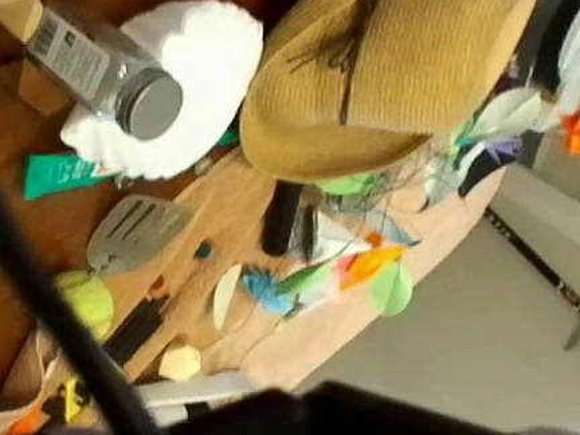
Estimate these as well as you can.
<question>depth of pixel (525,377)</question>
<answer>~229.7 cm.</answer>
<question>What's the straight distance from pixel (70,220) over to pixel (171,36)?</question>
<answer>~19.0 cm.</answer>
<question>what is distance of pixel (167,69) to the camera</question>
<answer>~64.4 cm.</answer>
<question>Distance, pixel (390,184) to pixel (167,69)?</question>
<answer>~38.1 cm.</answer>
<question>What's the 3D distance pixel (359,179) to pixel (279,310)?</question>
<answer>~19.6 cm.</answer>
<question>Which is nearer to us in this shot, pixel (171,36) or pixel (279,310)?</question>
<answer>Pixel (171,36).</answer>
